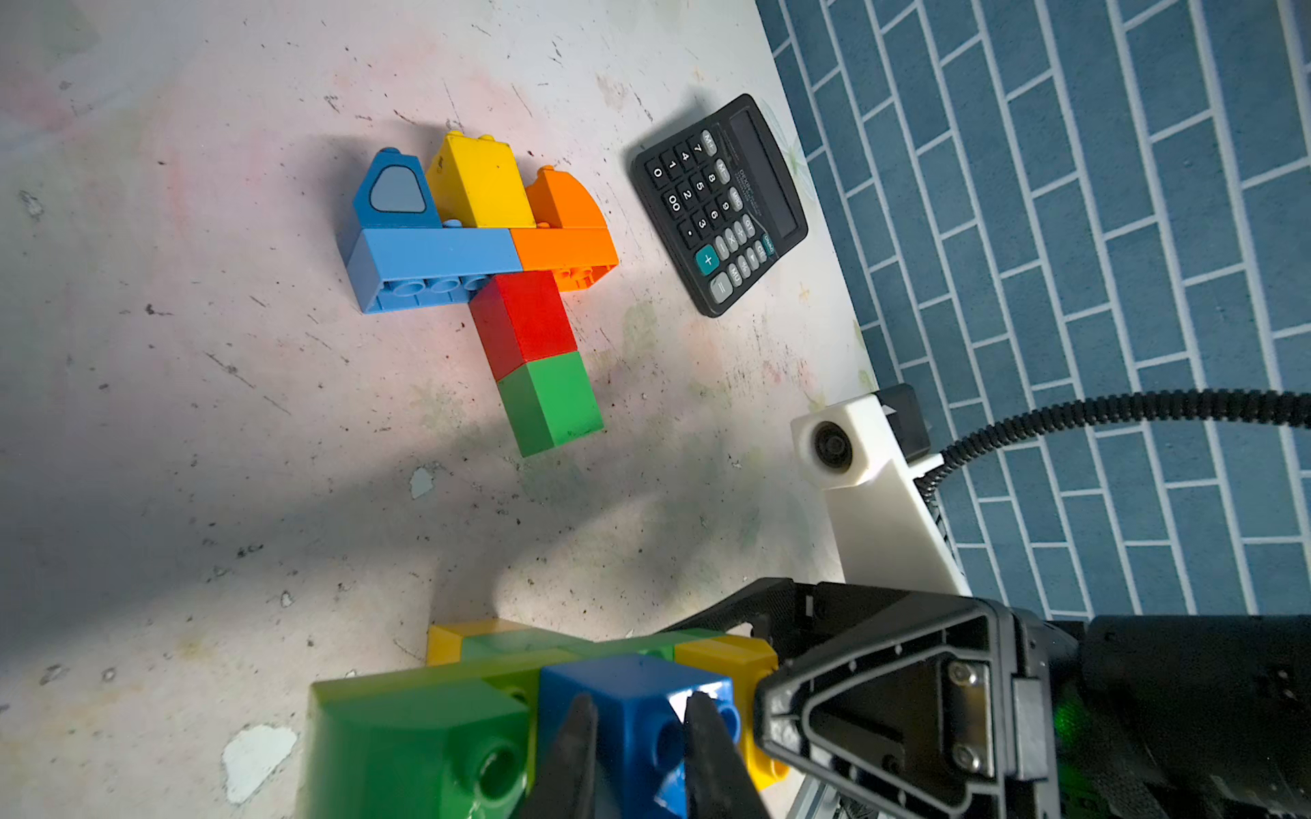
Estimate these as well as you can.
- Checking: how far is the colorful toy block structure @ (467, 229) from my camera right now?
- 197 millimetres
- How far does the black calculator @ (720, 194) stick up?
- 38 millimetres
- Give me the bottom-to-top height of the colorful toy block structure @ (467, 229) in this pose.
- 33 millimetres
